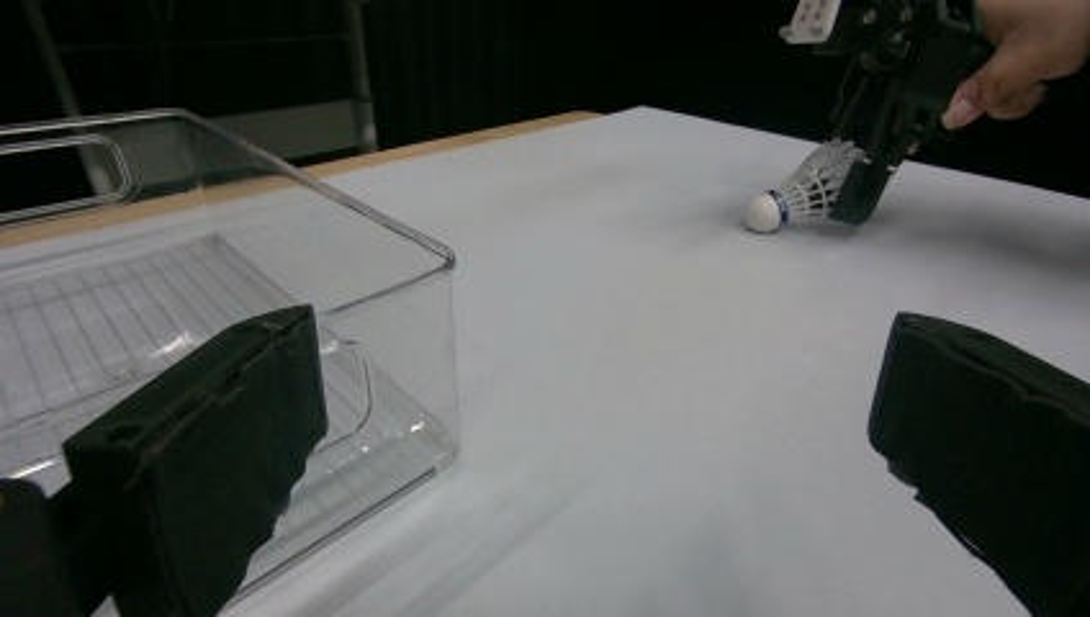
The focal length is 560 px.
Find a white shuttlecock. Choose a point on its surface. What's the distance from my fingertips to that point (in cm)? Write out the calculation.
Where the fingertips would meet: pixel (592, 346), depth: about 11.4 cm
White shuttlecock: pixel (803, 199), depth: about 37.4 cm
Ahead = object depth - fingertip depth = 37.4 - 11.4 = 26.0 cm
Right of the fingertips: about 16.4 cm
Down from the fingertips: about -8.2 cm
Distance = sqrt(ahead^2 + right^2 + down^2) = sqrt(26.0^2 + 16.4^2 + (-8.2)^2) = 31.8 cm
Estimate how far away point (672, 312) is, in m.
0.293
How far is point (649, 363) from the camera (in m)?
0.254
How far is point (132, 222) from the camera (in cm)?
34.3
